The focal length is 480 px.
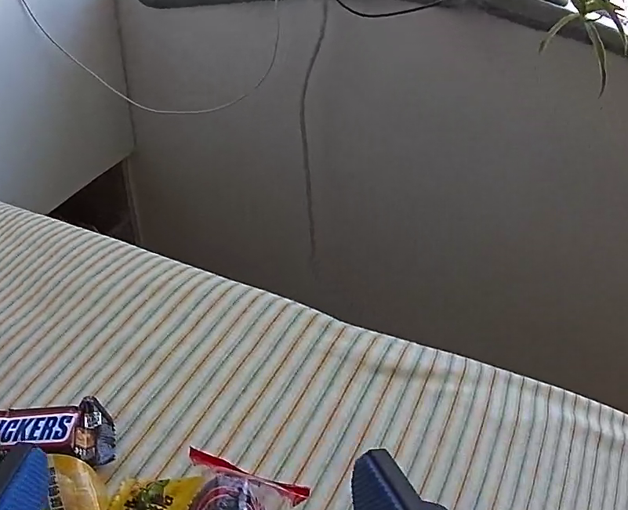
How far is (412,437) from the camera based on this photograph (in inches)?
8.98

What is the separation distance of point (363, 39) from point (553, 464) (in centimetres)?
45.7

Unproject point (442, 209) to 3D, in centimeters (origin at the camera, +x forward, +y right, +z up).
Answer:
(58.0, 16.0, 5.8)

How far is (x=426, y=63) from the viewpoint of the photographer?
498 millimetres

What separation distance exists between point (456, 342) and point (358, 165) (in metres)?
0.283

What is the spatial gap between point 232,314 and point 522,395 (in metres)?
0.180

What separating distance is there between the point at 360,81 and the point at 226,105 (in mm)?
188

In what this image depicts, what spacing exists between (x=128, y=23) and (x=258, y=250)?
0.392 meters

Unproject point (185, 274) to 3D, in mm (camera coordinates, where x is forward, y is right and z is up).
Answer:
(309, -84, -12)

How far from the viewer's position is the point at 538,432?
233 mm

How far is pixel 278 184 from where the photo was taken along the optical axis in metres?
0.655

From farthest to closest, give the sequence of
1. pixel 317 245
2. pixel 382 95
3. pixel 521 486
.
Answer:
pixel 317 245
pixel 382 95
pixel 521 486

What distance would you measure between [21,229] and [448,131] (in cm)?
45.0

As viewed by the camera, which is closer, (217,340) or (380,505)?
(380,505)

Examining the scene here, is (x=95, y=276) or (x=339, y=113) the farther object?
(x=339, y=113)

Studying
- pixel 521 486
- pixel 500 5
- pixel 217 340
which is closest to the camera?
pixel 521 486

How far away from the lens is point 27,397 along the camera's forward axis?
21.7 cm

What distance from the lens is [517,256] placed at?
1.876 ft

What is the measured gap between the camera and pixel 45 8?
0.474m

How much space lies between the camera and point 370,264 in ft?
2.166

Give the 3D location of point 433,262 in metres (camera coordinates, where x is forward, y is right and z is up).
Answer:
(0.619, 0.158, -0.006)

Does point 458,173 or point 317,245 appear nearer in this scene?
point 458,173

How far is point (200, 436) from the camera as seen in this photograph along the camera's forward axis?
0.709 ft
